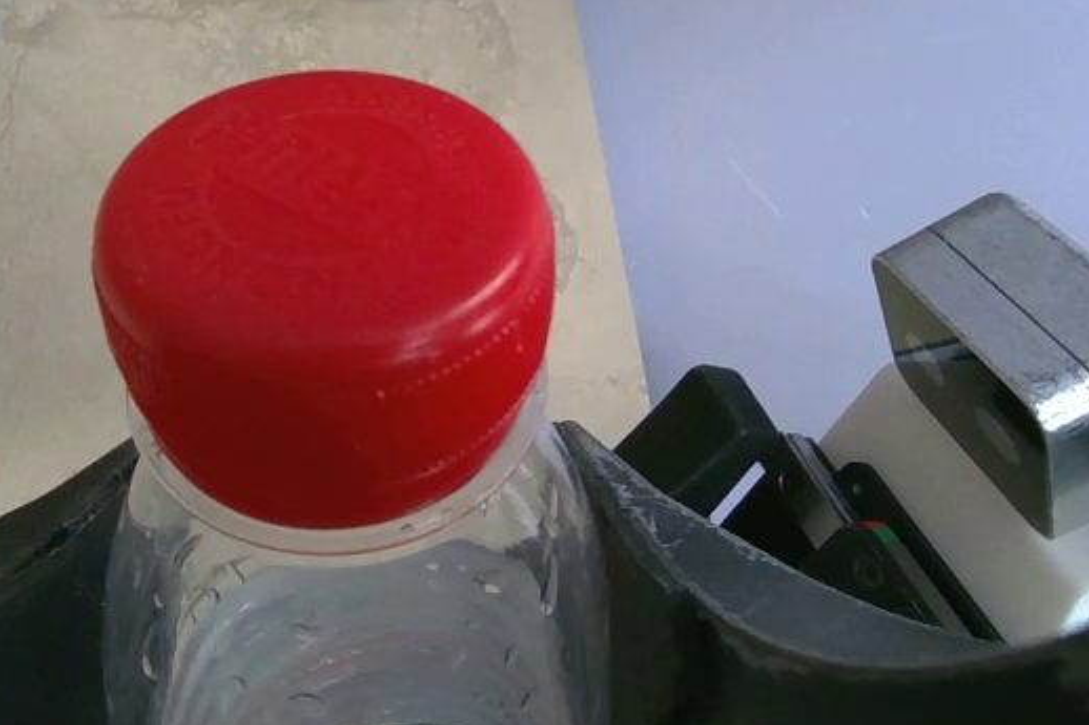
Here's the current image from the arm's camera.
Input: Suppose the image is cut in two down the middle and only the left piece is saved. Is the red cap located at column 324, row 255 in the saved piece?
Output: Yes.
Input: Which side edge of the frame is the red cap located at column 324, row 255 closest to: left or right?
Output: Left.
